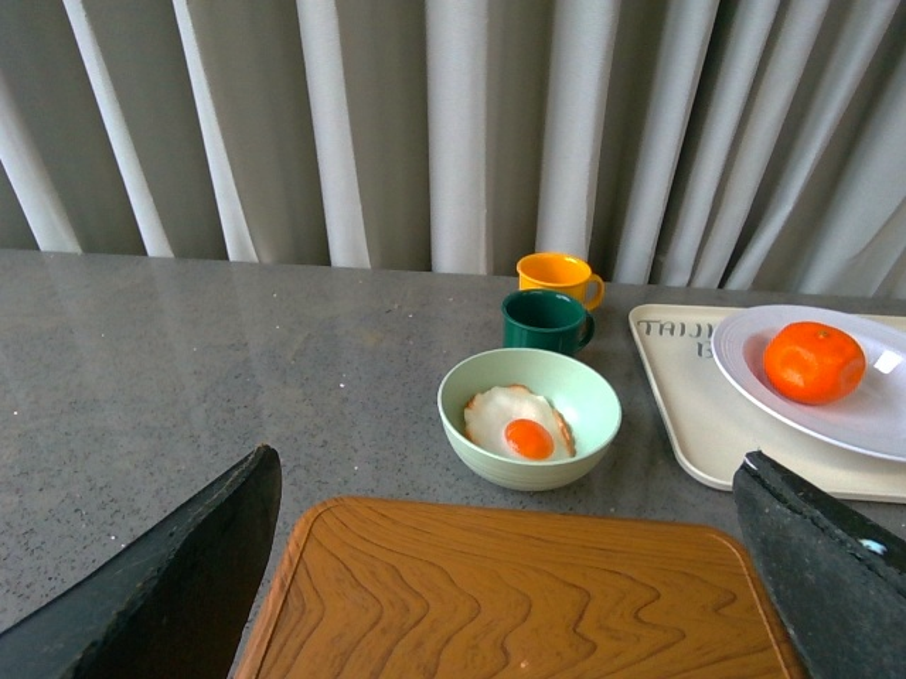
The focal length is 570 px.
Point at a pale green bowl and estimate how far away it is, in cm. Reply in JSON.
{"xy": [574, 388], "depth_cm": 44.7}
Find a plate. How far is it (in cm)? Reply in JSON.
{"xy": [864, 423], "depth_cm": 46.6}
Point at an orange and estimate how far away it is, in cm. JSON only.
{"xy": [813, 361], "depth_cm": 45.6}
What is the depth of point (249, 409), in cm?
48.1
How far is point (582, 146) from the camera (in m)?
0.60
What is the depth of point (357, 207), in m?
0.66
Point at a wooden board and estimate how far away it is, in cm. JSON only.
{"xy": [391, 587], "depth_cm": 32.5}
